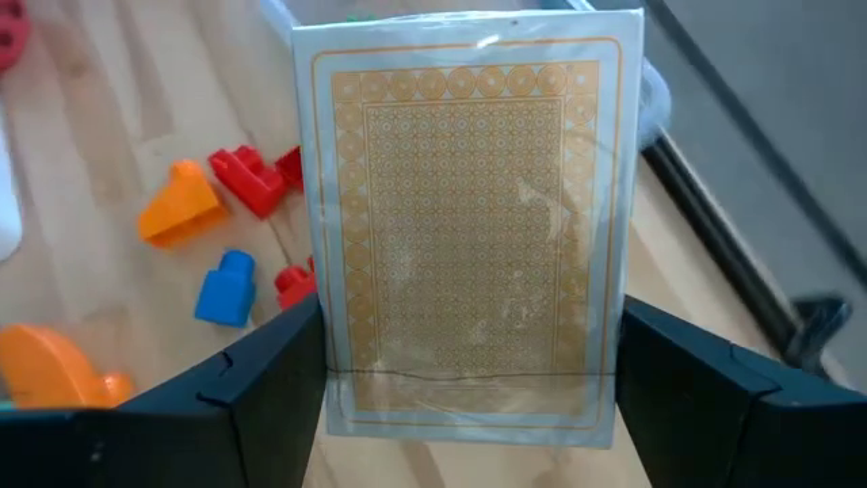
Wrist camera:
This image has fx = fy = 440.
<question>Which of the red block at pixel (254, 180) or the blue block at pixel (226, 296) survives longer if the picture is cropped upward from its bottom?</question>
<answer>The red block</answer>
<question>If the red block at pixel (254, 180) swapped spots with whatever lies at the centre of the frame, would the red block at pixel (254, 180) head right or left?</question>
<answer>Right</answer>
